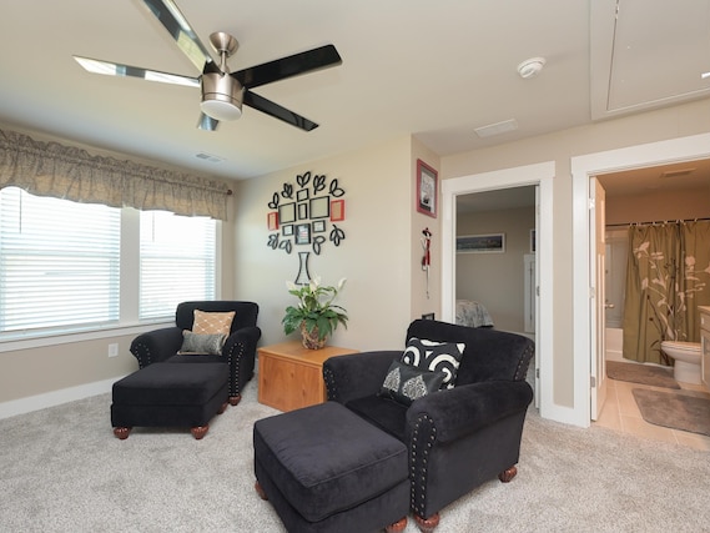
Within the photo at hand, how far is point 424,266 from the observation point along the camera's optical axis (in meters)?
3.07

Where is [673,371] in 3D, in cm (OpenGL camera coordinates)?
(372, -123, -418)

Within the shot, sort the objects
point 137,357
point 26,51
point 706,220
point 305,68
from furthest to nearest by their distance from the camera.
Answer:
point 706,220
point 137,357
point 26,51
point 305,68

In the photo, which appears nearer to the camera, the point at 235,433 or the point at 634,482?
the point at 634,482

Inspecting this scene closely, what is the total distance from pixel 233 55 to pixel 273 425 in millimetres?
1980

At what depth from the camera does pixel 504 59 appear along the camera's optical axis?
1.90 meters

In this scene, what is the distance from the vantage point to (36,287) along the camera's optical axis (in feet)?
9.19

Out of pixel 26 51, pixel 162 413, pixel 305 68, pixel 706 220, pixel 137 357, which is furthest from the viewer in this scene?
pixel 706 220

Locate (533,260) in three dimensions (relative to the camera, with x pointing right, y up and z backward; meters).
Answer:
(2.90, 0.10, -5.73)

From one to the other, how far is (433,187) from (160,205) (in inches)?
111

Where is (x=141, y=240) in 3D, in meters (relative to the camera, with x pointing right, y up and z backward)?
(-2.28, 0.28, -3.49)

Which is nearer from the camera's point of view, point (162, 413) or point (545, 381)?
point (162, 413)

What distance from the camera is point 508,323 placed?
6.03 metres

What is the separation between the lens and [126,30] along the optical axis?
162cm

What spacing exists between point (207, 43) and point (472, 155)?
2.41 meters

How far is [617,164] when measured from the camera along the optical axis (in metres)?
2.62

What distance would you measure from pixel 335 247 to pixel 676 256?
4.29 m

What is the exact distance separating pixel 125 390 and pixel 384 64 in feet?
8.83

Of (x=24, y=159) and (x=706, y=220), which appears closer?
(x=24, y=159)

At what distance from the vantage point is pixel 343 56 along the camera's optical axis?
1840 mm

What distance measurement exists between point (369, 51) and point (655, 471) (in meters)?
2.94

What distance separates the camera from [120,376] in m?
3.30

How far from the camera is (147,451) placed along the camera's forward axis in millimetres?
2164
